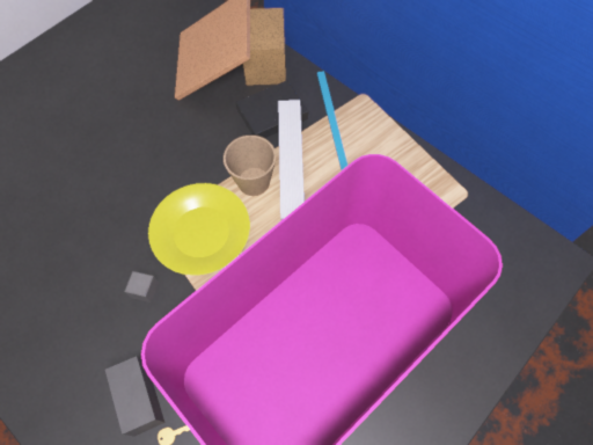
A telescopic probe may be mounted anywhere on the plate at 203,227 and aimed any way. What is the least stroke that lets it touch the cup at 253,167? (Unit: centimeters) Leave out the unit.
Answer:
1.2
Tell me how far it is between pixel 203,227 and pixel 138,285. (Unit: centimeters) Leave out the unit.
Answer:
12.5
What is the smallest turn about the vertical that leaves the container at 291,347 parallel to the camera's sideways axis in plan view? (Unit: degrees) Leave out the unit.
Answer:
43
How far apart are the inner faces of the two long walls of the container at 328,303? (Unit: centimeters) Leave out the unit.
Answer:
19.5
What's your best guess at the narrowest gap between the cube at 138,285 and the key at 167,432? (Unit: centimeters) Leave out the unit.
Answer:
16.5
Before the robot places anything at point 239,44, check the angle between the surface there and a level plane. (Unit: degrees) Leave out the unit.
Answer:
35
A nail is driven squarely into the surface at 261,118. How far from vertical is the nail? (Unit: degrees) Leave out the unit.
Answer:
0
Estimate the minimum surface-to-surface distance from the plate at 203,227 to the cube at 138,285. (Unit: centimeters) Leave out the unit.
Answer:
2.1
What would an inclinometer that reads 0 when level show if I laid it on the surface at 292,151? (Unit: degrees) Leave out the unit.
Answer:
0
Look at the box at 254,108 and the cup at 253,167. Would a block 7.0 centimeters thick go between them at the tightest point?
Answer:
no
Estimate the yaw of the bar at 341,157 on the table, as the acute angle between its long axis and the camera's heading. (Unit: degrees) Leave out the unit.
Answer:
9
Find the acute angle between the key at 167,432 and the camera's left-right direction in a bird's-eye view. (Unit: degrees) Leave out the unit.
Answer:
22
